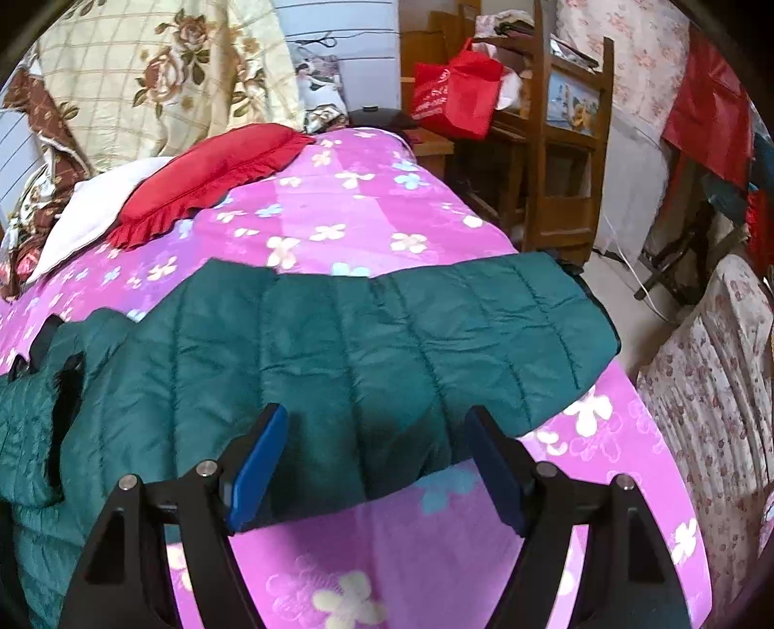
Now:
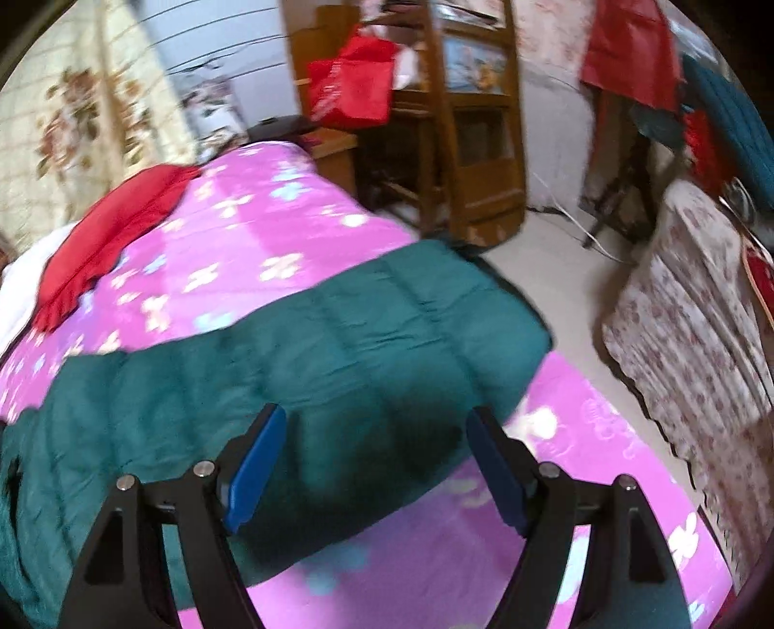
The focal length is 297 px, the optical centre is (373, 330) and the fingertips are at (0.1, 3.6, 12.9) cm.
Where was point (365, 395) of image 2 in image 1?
[497, 351]
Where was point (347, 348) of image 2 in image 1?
[484, 314]
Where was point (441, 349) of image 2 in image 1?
[550, 332]
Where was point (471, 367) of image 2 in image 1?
[568, 350]
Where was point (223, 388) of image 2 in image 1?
[374, 323]
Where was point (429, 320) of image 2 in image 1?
[542, 310]
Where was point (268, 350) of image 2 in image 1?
[420, 301]
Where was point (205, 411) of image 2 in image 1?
[357, 338]
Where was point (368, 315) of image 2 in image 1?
[499, 295]
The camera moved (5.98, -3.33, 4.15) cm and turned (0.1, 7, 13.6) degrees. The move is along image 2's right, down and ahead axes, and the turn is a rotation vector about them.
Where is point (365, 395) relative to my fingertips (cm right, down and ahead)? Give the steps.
Match in image 1: (497, 351)
Lens distortion: too large to triangulate
Estimated depth ≈ 13.8 cm
Right of the camera = (x − centre x) × depth / focal length = (365 − 373) × 13.8 / 297 = -0.4 cm
Down from the camera = (y − centre y) × depth / focal length = (395 − 330) × 13.8 / 297 = 3.0 cm
Offset = (right, down, depth) − fingertips = (-0.4, 3.0, 13.8) − (0.1, 3.6, 12.9) = (-0.5, -0.6, 0.9) cm
If I closed now, would that point be between the fingertips? maybe
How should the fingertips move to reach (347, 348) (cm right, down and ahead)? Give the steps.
Match in image 1: (484, 314)
Lens distortion: too large to triangulate
Estimated depth ≈ 15.5 cm
Right of the camera = (x − centre x) × depth / focal length = (347 − 373) × 15.5 / 297 = -1.4 cm
Down from the camera = (y − centre y) × depth / focal length = (348 − 330) × 15.5 / 297 = 0.9 cm
Offset = (right, down, depth) − fingertips = (-1.4, 0.9, 15.5) − (0.1, 3.6, 12.9) = (-1.5, -2.7, 2.6) cm
If I closed now, would that point be between the fingertips? no
